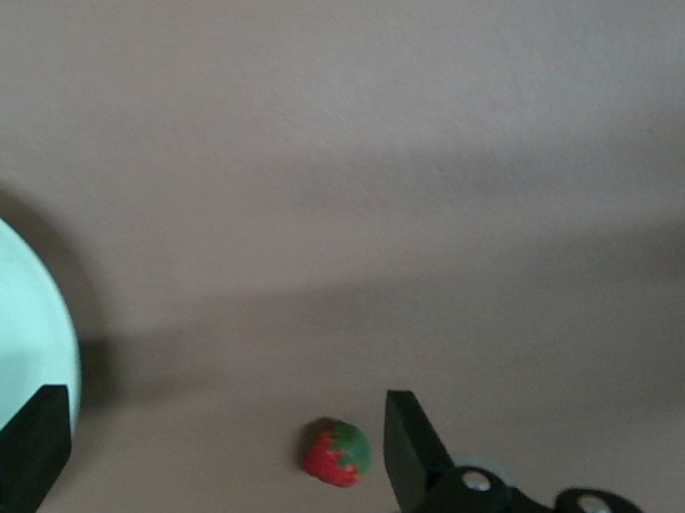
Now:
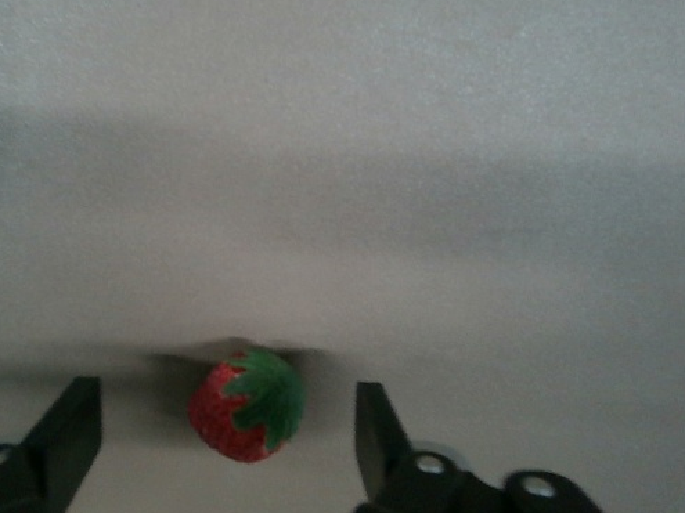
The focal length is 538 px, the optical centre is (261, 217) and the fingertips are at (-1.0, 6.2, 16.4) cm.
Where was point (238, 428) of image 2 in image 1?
[341, 468]
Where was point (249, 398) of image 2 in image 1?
[344, 452]
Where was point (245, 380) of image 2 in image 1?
[339, 442]
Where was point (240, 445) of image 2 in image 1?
[349, 478]
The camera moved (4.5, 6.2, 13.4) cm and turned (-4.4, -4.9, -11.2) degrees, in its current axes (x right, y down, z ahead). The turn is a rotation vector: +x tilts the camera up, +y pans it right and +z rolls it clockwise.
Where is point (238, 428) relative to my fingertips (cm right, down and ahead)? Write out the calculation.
Same point in image 1: (341, 468)
Lens distortion: small
Without the rotation = (341, 468) rotated by (4.4, 4.9, 11.2) degrees = (339, 437)
Shift in x = 339 - 238 = 101 px
Pixels from centre = 339 - 261 = 78 px
Depth = (focal length · move right - pixels from centre · move ahead) / shift = (538 · 4.5 - 78 · 13.4) / 101 = (2421 - 1045.2) / 101 = 1375.8 / 101 = 13.6 cm
Right of the camera = (x - centre x) · depth / focal length = (238 - 261) · 13.6 / 538 = -0.6 cm
Down from the camera = (y - centre y) · depth / focal length = (428 - 217) · 13.6 / 538 = 5.3 cm
From the fingertips = (right, down, depth) - fingertips = (-0.6, 5.3, 13.6) - (-1.0, 6.2, 16.4) = (0.4, -0.9, -2.8) cm
Between the fingers? maybe
